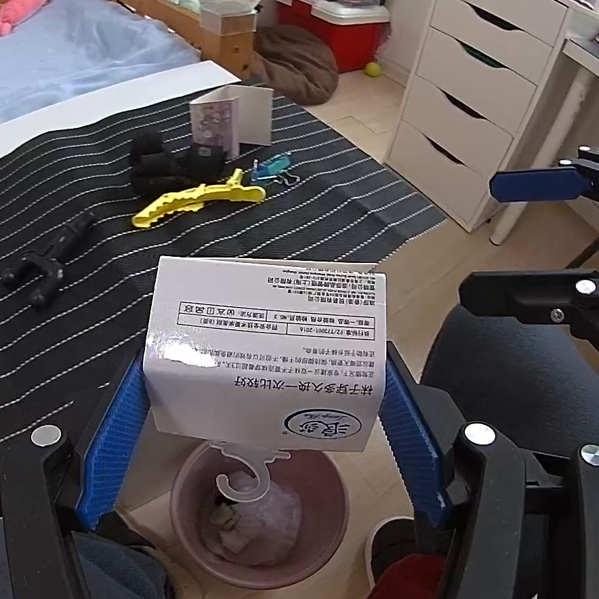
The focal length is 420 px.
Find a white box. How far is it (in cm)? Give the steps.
Position in the image: (263, 354)
Edges: (145, 350), (385, 359)
Span in the image = sqrt((385 - 145)**2 + (359 - 350)**2) = 240 px
Real span ~ 6.3 cm
Depth = focal length * real span / span in the image = 420 * 6.3 / 240 = 11.0 cm
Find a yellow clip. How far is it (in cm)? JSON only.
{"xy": [232, 190], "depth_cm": 33.0}
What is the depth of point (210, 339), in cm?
10.5
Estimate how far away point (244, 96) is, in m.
0.348
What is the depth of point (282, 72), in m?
1.395
